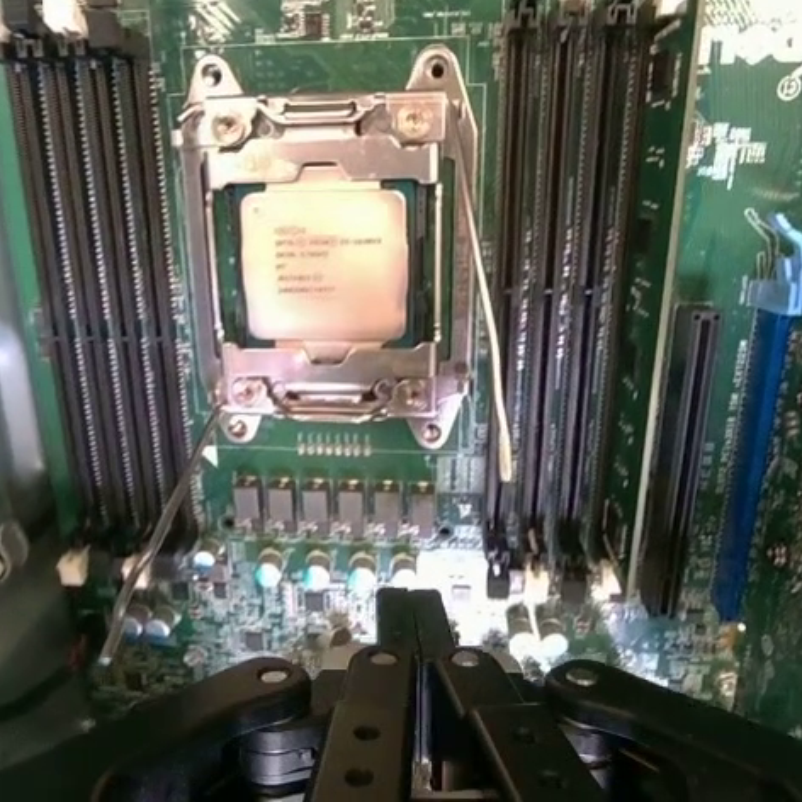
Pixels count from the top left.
> What width must the gripper clear to close on the cpu seen at 323,259?
Probably around 0.044 meters.
> How far back from the lens is the metal-framed socket seen at 327,126?
The metal-framed socket seen at 327,126 sits about 0.165 meters away.
